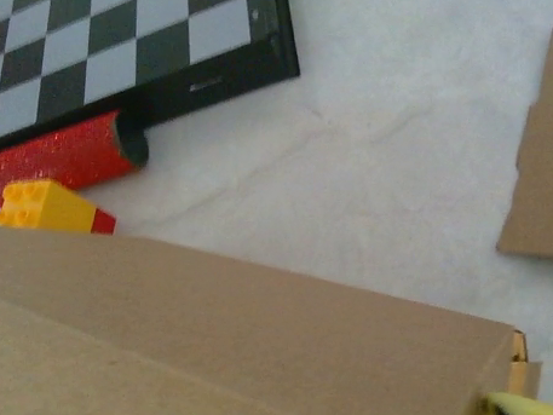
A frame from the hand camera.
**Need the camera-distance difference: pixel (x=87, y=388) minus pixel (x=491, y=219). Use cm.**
approx. -15.5 cm

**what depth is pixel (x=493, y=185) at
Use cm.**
approx. 24.1 cm

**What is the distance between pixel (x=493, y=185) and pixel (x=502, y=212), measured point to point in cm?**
approx. 1.6 cm

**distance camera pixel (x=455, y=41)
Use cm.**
approx. 28.5 cm

